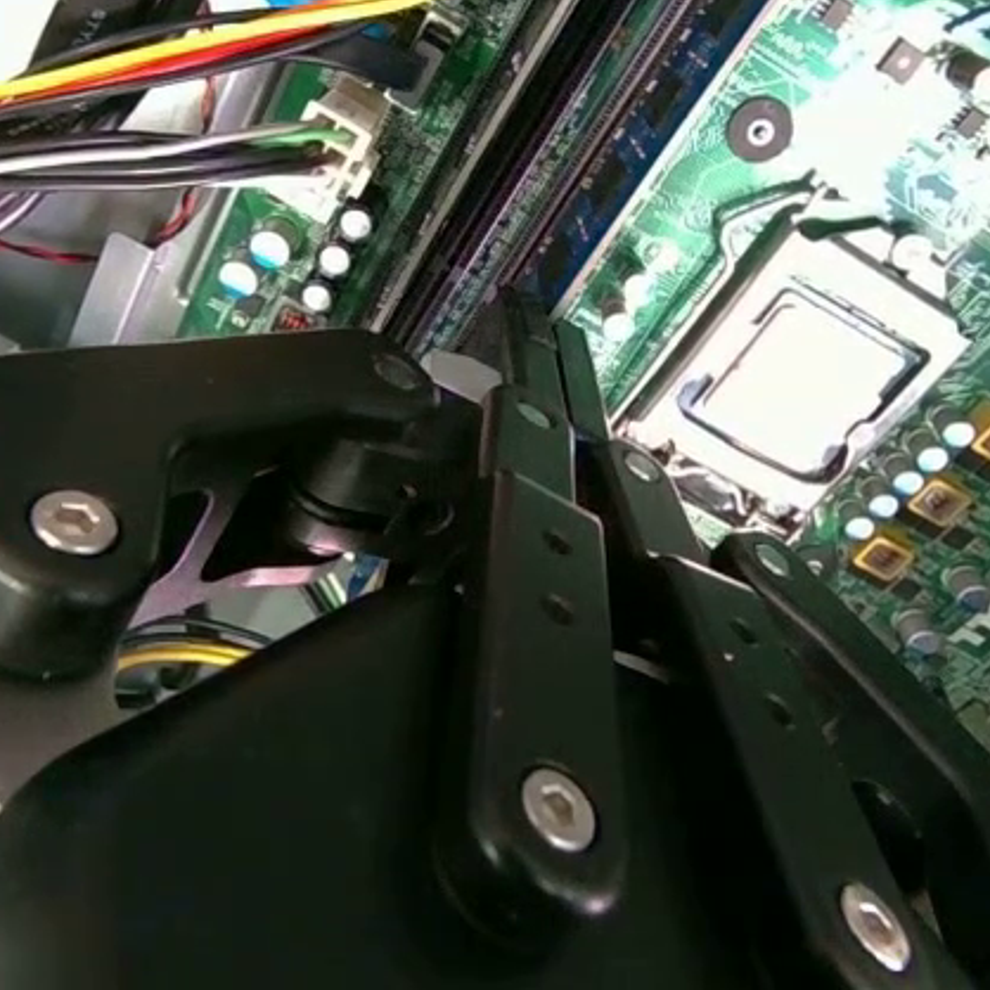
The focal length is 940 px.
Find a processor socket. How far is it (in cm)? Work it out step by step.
Pixel: (804, 361)
Edge pixels: (715, 477), (882, 266)
Size in pixels = sqrt((882 - 715)^2 + (477 - 266)^2) = 269 px
Actual size: about 5.6 cm
Depth = focal length * actual size / size in pixels = 940 * 5.6 / 269 = 19.6 cm
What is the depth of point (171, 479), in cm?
8.7
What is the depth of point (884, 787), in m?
0.095
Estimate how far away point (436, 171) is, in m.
0.176
